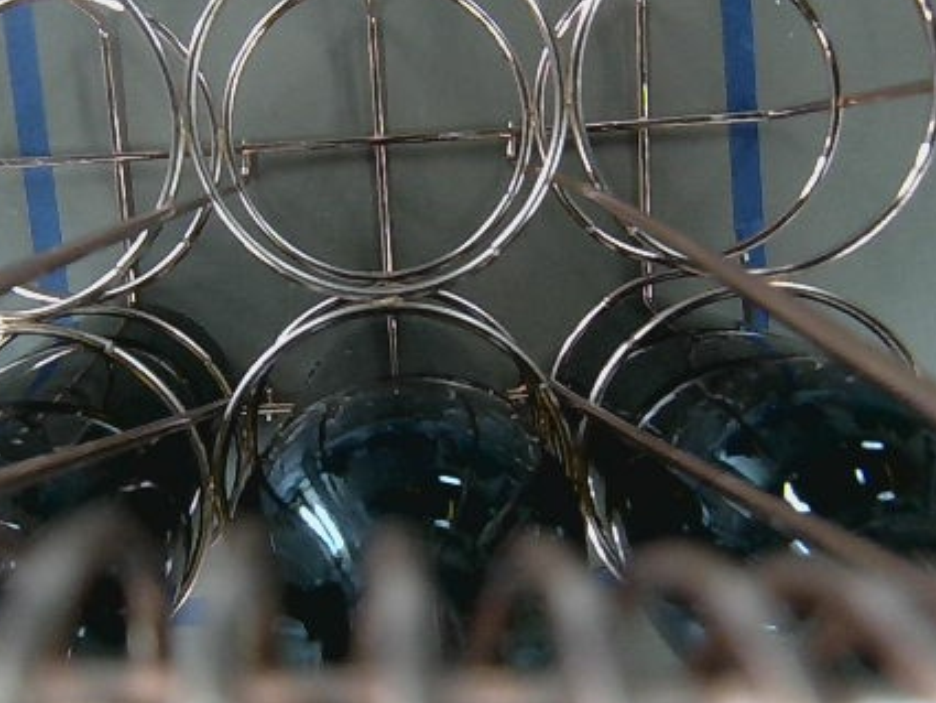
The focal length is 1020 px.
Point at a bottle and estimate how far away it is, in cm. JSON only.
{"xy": [434, 457], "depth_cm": 18.8}
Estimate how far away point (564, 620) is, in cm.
16.2
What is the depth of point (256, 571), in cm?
18.9
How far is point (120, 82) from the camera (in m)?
0.335
